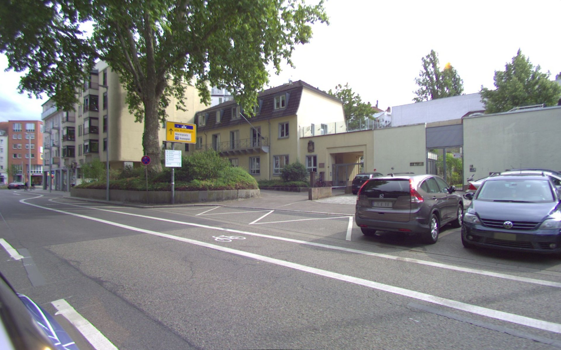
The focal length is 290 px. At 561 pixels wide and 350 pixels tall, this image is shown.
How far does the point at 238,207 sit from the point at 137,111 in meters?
17.8

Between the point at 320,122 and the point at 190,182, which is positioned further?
the point at 320,122

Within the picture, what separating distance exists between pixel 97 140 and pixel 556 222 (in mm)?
40533

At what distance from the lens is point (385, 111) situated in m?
60.8

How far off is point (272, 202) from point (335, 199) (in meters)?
3.99

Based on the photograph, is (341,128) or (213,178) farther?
(341,128)

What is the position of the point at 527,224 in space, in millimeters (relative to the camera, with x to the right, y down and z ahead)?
(4521, 883, 5245)

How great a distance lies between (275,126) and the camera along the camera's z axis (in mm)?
30536

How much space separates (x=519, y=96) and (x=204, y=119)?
33.6 metres

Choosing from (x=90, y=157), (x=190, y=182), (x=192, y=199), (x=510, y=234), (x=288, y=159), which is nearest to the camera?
(x=510, y=234)

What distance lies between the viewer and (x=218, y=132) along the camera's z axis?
36632 mm

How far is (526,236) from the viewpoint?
5.21 meters

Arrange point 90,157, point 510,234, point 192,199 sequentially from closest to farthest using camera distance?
point 510,234
point 192,199
point 90,157

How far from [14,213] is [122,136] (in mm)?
19729

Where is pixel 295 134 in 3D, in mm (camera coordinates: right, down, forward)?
(1928, -3819, 28799)

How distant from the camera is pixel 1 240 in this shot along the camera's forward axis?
766cm

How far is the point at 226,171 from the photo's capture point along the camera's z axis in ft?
67.9

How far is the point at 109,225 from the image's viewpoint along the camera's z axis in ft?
35.0

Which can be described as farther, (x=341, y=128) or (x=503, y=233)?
(x=341, y=128)

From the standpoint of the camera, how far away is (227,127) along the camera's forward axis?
35121mm

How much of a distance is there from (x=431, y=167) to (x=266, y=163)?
50.5ft

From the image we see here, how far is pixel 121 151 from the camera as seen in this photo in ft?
109

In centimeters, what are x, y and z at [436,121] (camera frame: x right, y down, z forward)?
(2717, -868, 4926)
